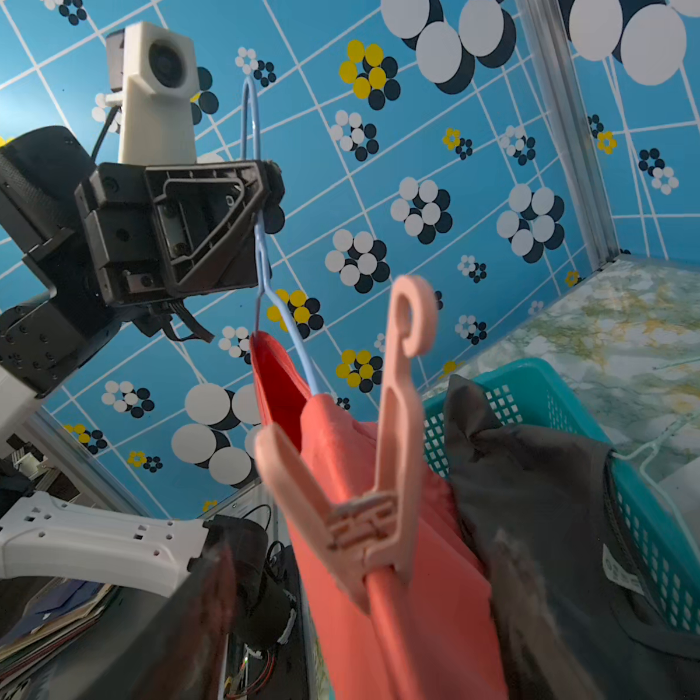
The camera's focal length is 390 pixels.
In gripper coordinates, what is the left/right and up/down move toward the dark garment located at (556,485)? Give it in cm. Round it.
right 18 centimeters, down 18 centimeters
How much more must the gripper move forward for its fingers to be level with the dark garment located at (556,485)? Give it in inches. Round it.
8 inches
